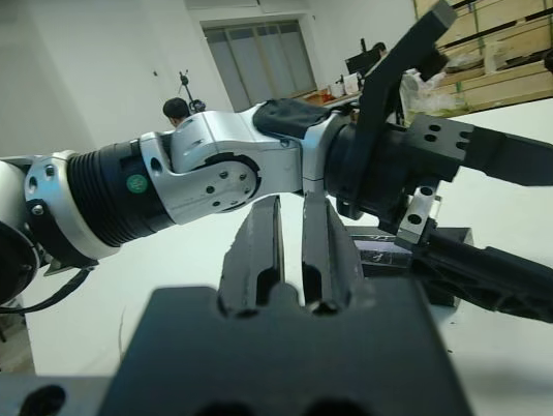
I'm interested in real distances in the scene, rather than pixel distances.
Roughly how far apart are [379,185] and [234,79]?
4.284m

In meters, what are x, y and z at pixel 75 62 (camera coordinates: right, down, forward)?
(-1.796, -1.303, 2.858)

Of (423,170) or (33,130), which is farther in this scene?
(33,130)

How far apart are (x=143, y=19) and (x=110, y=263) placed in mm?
3503

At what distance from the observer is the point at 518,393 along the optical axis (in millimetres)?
125

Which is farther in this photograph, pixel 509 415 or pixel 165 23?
pixel 165 23

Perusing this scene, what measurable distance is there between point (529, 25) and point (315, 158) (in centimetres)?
289.5

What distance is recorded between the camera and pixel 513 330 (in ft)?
0.504

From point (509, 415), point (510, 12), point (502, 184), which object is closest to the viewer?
point (509, 415)

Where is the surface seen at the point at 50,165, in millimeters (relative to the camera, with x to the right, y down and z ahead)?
(-128, -24, 181)

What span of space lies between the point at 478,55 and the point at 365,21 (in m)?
1.823

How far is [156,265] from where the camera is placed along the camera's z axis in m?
0.444

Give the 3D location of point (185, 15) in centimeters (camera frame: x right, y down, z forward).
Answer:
(-100.3, -213.3, 349.1)

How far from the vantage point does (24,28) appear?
264.5cm

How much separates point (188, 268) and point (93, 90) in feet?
10.525

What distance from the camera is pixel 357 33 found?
12.986 ft

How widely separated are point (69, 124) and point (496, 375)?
11.168 ft

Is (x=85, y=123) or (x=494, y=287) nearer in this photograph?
(x=494, y=287)

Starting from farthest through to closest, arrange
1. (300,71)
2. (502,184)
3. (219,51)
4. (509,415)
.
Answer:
(300,71) → (219,51) → (502,184) → (509,415)

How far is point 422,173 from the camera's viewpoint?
16.3cm

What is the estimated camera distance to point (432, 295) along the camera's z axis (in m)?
0.187

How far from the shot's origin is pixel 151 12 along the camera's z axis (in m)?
3.263

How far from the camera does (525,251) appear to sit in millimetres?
201
